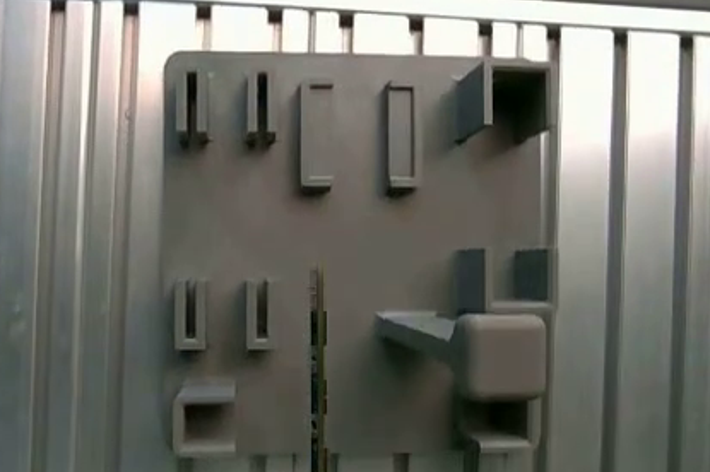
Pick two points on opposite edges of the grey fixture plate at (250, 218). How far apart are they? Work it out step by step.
Physical span ≈ 21.5 cm
Edges: (353, 57), (353, 452)
Span in the image = 452 − 57 = 395 px
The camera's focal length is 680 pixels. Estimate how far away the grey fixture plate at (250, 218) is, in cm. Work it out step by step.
Distance from the camera = focal length × physical span ÷ span in the image = 680 × 21.5 ÷ 395 = 37.0 cm
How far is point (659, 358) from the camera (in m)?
0.382
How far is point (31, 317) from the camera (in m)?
0.363
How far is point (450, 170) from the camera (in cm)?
37.1
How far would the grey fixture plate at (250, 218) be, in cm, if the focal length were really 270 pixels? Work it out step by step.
Distance from the camera = focal length × physical span ÷ span in the image = 270 × 21.5 ÷ 395 = 14.7 cm
